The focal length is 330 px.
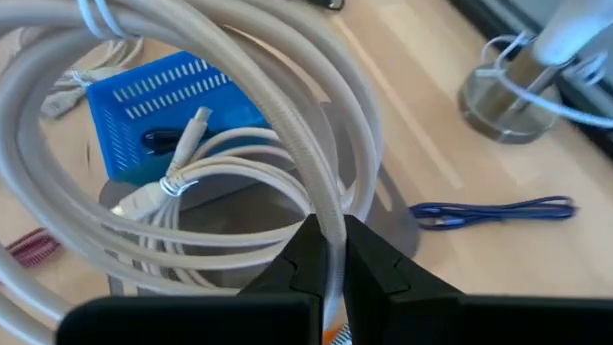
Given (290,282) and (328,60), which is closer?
(290,282)

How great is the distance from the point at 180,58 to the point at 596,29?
1.156ft

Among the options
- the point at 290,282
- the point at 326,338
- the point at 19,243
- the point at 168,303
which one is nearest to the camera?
the point at 168,303

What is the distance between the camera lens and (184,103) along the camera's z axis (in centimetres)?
35.3

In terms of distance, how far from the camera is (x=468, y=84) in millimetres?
355

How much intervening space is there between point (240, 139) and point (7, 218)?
25.1 cm

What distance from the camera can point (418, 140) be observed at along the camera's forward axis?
0.34m

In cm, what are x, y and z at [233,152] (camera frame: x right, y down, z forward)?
(-5.4, -1.5, 24.0)

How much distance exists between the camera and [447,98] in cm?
36.6

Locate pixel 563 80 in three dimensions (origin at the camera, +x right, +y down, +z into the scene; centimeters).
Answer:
(28.0, -10.0, 35.5)

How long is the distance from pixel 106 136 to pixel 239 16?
24.7cm

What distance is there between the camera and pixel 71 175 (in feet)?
1.07

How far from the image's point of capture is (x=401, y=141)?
13.44 inches

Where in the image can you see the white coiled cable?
(285, 126)

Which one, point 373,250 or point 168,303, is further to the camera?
point 373,250

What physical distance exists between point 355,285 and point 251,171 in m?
0.16

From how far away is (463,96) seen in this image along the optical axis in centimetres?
35.3

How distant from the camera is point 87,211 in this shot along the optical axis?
0.13 m
